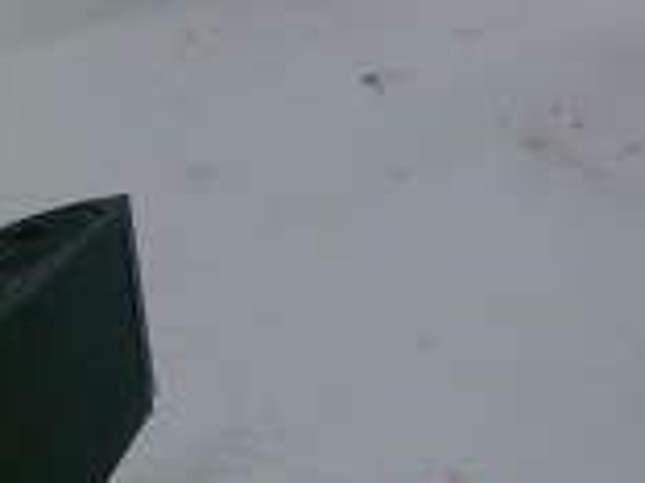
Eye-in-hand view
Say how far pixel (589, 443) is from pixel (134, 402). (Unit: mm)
92 mm
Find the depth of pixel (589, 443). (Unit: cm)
15.7 cm
